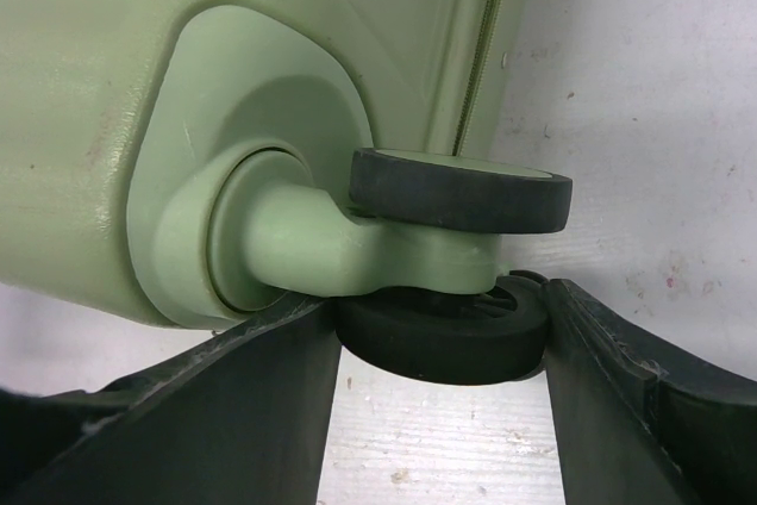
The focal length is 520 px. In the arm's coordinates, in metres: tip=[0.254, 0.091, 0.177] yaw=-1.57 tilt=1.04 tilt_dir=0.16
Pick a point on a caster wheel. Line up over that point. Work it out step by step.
Caster wheel: pixel (439, 348)
Going straight down, the gripper lands at: (441, 285)
Error right in the picture ~ 0.012 m
Error up in the picture ~ -0.014 m
Picture right, in the arm's axes = (cos(yaw), sin(yaw)) = (cos(-1.57), sin(-1.57)) = (0.001, -1.000)
Picture up, in the arm's axes = (-sin(yaw), cos(yaw)) = (1.000, 0.001)
Move = error right * picture right + error up * picture up = 0.012 * (0.001, -1.000) + (-0.014) * (1.000, 0.001) = (-0.014, -0.012) m
Target = tip + move = (0.254, 0.091) + (-0.014, -0.012) = (0.240, 0.079) m
Length of the move = sqrt((-0.014)**2 + (-0.012)**2) = 0.018 m
Lined up already (within 0.02 m)? 0.018 < 0.02, so yes
